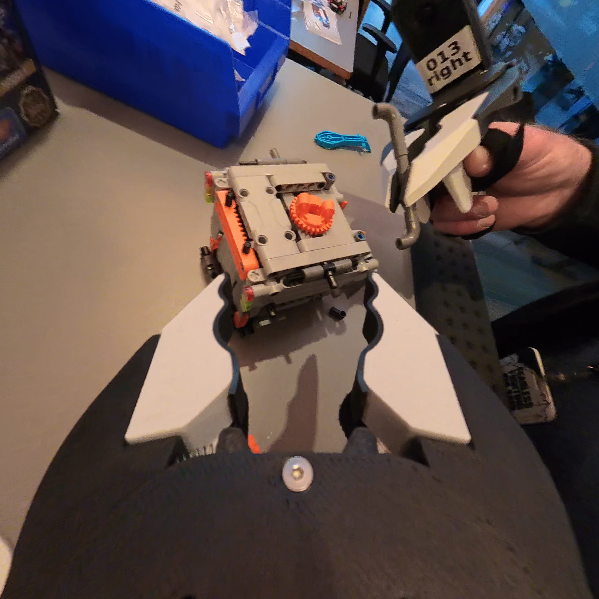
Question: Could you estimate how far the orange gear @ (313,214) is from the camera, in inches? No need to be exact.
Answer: 6 in.

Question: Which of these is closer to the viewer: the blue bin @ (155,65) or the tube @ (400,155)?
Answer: The tube.

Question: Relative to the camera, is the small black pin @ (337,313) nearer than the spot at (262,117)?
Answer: Yes.

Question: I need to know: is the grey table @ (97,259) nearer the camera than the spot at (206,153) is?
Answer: Yes.

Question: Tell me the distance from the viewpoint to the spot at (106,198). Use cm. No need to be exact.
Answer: 22 cm.

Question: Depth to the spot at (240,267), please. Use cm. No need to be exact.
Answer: 14 cm.

